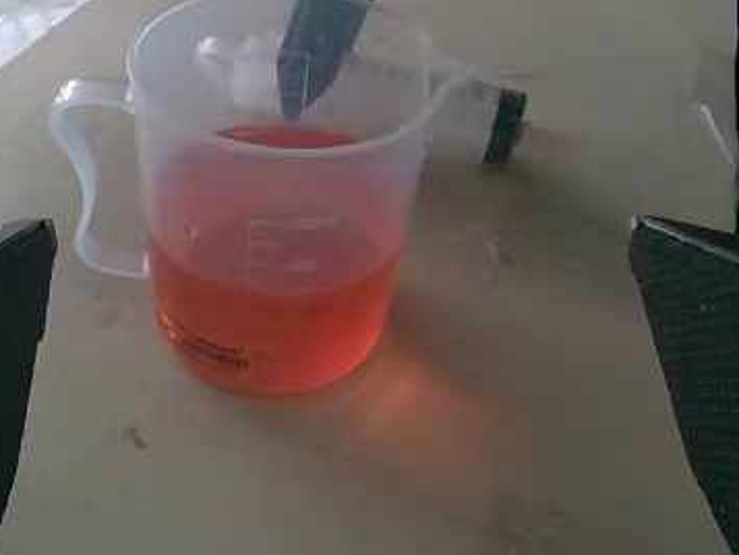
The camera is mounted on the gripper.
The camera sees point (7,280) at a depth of 3.2 inches.
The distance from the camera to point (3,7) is 16.1 inches.
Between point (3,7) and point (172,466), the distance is 11.6 inches.
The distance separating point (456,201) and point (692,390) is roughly 9.7 inches.
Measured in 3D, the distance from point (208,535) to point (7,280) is 6.2 inches.
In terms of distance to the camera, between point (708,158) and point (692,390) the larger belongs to point (708,158).
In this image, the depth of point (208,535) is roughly 8.8 inches.
